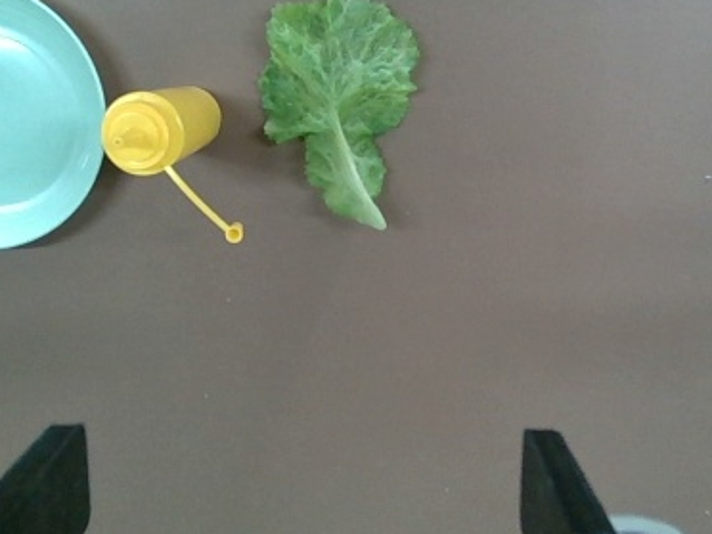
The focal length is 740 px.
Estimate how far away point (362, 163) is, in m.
0.544
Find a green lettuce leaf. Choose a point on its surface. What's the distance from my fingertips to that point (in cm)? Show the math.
Where the fingertips would meet: at (312, 447), depth ≈ 16.4 cm
Green lettuce leaf: at (341, 89), depth ≈ 53.1 cm
Ahead = object depth - fingertip depth = 53.1 - 16.4 = 36.7 cm
Right of the fingertips ≈ -0.3 cm
Down from the fingertips ≈ -12.3 cm
Distance = √(ahead² + right² + down²) = √(36.7² + (-0.3)² + (-12.3)²) = 38.7 cm
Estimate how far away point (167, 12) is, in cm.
54.6
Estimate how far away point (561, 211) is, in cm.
56.4
